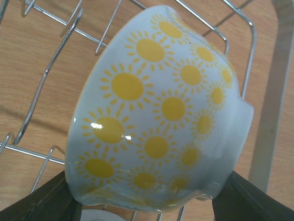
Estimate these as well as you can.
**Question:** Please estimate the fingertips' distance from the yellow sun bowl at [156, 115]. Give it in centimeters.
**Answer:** 4.5 centimeters.

